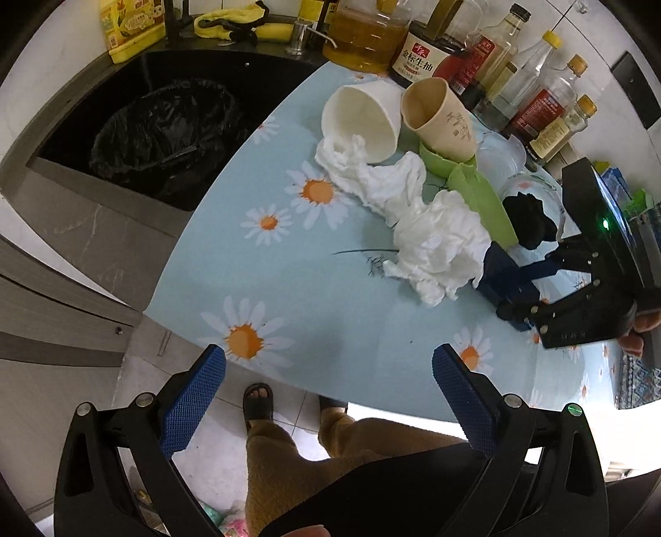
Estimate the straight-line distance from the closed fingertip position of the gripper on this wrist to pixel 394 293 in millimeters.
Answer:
82

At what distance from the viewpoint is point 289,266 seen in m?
0.18

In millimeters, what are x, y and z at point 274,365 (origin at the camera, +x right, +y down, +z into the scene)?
(-38, 59, 159)

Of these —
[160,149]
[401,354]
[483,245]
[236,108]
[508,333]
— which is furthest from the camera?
[160,149]

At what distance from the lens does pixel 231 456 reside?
798 millimetres

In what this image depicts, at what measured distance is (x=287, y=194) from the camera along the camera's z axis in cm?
19.9

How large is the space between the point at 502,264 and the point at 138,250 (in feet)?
1.04

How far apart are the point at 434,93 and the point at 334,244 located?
0.620ft

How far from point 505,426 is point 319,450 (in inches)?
41.68

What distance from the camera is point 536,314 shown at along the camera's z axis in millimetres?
156

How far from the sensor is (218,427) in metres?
0.83

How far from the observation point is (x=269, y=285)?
6.86 inches

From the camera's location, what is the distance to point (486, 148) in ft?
0.99

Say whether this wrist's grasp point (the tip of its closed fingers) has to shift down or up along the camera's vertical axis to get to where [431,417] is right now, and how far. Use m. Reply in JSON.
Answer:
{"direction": "down", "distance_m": 0.077}

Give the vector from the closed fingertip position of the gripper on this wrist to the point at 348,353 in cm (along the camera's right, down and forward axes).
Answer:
(1.2, 1.9, 4.1)

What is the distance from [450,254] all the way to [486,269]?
74mm

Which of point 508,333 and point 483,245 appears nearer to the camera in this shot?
point 483,245

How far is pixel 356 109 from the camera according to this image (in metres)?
0.18

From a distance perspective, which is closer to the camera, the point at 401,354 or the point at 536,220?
the point at 401,354

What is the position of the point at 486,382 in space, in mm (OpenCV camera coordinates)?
(56, 39, 74)

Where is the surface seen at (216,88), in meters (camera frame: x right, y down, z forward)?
(-0.193, -0.314, 0.308)

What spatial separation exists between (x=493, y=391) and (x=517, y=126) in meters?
0.48

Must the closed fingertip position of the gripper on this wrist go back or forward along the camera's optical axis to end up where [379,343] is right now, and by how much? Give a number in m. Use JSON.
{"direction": "forward", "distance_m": 0.048}

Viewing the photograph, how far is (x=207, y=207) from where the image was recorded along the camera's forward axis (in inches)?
7.04

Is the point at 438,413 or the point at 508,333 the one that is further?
the point at 508,333

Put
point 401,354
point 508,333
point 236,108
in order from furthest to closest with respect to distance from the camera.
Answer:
point 236,108 > point 508,333 > point 401,354

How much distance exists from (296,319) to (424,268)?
0.10 m
